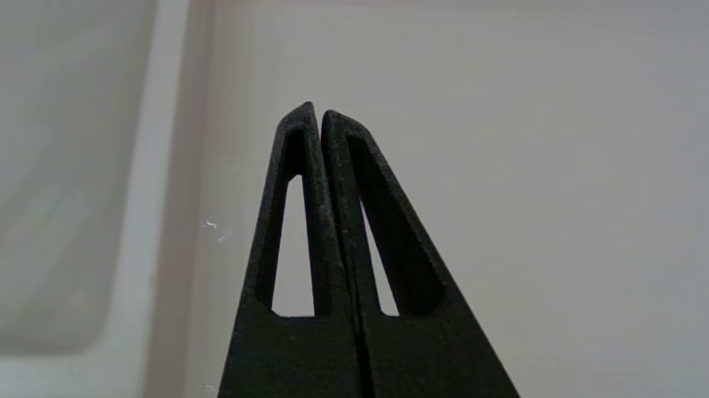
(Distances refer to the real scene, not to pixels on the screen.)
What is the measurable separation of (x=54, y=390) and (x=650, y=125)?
0.993ft

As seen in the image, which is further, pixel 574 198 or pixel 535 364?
pixel 574 198

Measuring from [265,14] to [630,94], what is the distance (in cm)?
20.3

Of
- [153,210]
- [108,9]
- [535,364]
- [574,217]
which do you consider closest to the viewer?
[153,210]

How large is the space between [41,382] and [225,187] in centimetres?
12.3

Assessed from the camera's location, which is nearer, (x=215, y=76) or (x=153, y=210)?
(x=153, y=210)

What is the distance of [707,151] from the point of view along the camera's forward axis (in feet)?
1.062

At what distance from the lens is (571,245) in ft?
0.960

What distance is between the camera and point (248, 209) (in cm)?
28.1

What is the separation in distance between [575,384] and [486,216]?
0.260 ft

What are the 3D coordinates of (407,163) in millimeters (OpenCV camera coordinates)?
(24, -18, 301)

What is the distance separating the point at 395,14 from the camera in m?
0.343

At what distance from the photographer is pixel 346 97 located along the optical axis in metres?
0.315

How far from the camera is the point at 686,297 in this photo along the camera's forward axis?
0.944ft

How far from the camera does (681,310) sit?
0.935 ft

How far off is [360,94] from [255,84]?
0.056 meters

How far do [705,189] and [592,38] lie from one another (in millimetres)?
99

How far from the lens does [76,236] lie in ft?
0.951

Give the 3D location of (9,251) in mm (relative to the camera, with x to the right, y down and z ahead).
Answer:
(-180, 28, 294)

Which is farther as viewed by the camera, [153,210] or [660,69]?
[660,69]

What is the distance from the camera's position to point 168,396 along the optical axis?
22.3cm

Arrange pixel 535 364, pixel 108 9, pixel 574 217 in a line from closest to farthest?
pixel 535 364 < pixel 574 217 < pixel 108 9

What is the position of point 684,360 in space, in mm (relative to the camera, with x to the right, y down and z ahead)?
(137, 67, 275)
